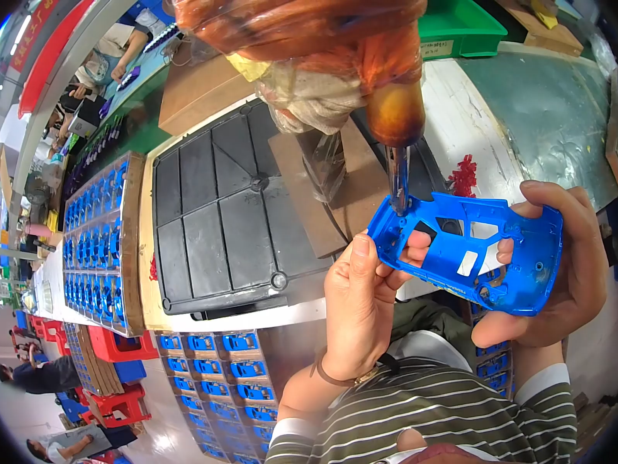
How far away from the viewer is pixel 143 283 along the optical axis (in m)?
0.448

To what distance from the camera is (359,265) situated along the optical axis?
15.4 centimetres

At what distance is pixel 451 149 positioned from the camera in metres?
0.301

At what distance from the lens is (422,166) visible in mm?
234

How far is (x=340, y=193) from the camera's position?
0.235 metres

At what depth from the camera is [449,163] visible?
0.301 metres

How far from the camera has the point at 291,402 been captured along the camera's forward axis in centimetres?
28.7

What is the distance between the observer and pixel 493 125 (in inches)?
11.11
